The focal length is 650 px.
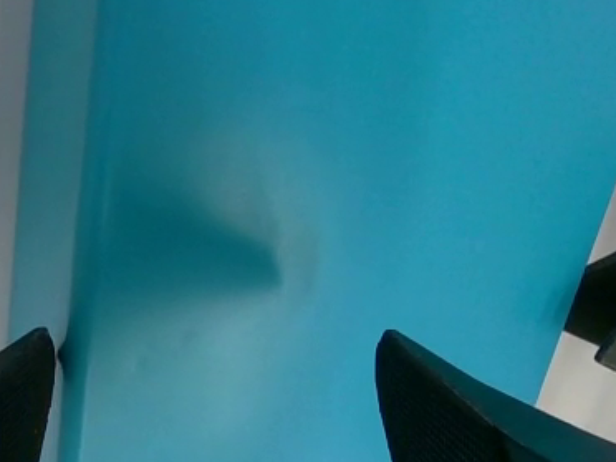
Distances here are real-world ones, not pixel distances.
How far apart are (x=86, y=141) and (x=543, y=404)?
392 mm

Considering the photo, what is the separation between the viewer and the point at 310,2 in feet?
0.463

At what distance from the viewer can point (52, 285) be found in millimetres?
147

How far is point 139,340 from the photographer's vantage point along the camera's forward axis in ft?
0.476

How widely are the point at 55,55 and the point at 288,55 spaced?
0.179ft

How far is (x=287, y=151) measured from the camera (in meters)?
0.152

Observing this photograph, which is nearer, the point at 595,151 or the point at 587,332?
the point at 595,151

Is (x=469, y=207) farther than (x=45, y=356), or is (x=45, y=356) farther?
(x=469, y=207)

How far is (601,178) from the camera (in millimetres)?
228

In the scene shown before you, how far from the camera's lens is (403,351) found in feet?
0.429

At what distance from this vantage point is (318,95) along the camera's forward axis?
152mm

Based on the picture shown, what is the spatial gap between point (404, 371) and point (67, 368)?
0.075m

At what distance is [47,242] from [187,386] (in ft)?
0.162

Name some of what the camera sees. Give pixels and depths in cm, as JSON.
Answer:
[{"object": "lid", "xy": [327, 164], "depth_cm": 16.0}]

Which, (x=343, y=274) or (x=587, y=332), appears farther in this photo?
(x=587, y=332)

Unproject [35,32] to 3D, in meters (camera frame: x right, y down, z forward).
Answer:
(-0.071, -0.052, 0.166)

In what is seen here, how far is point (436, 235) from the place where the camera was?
19.0 cm

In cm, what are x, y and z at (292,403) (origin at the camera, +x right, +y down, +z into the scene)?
(-0.4, 4.8, 18.0)
